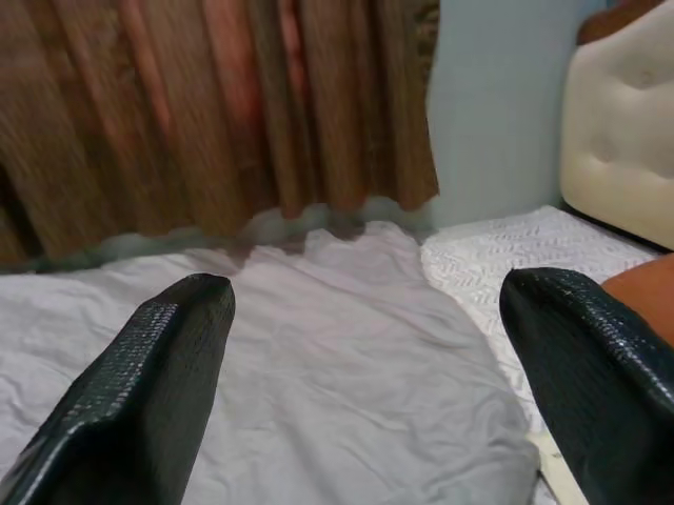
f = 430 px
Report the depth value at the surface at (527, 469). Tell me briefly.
From the lens, the surface at (527, 469) is about 16.3 inches away.
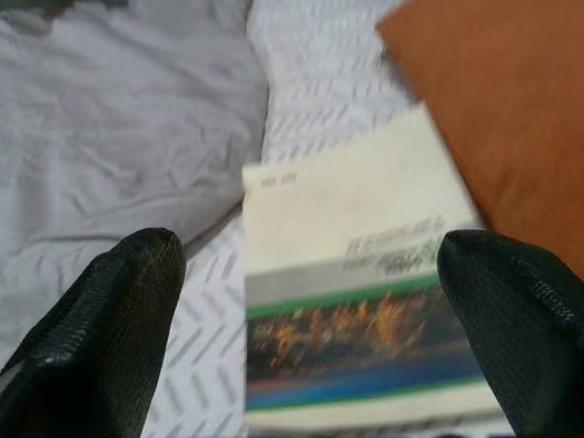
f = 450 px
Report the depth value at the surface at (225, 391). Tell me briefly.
From the lens, the surface at (225, 391) is about 12.6 inches away.
